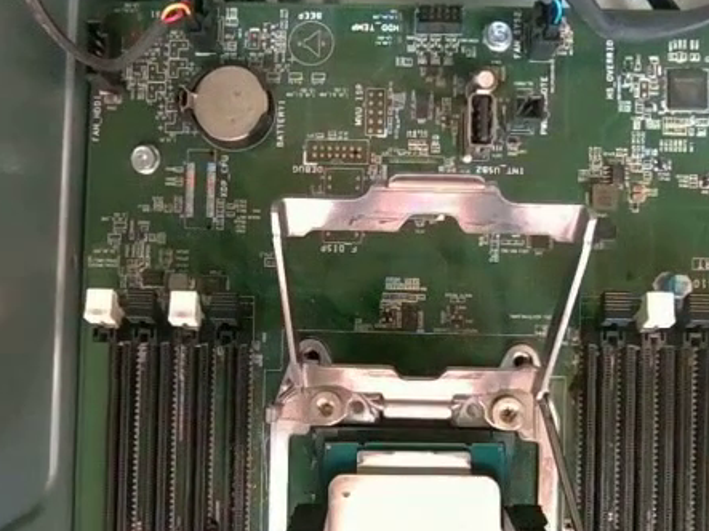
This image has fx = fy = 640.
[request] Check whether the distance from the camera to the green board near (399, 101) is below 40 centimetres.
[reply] yep
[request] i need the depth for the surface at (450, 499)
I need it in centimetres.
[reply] 15.3 centimetres
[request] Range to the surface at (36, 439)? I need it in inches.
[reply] 6.1 inches
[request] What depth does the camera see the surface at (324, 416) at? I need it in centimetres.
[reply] 16.2 centimetres
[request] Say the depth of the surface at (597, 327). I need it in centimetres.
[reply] 16.3 centimetres
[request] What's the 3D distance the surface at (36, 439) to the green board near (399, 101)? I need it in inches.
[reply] 5.0 inches
